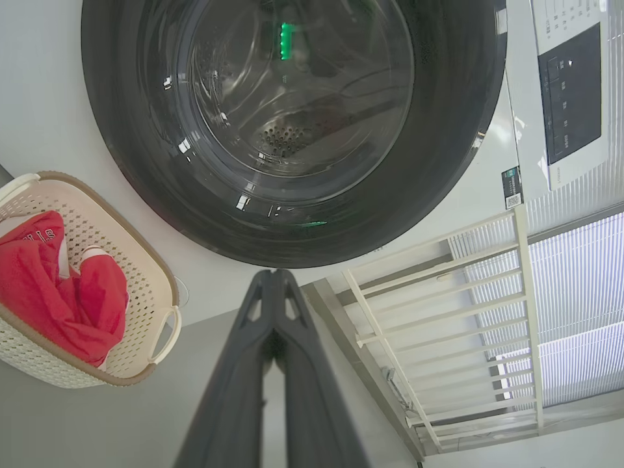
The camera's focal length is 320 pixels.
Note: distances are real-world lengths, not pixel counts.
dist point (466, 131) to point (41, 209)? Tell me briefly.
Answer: My estimate is 22.0 inches.
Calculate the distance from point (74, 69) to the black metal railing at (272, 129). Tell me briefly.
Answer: This photo doesn't show any black metal railing.
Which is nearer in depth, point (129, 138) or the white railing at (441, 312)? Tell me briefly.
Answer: Point (129, 138) is nearer the lens.
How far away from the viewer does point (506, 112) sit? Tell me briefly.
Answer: It's 16.4 inches away.
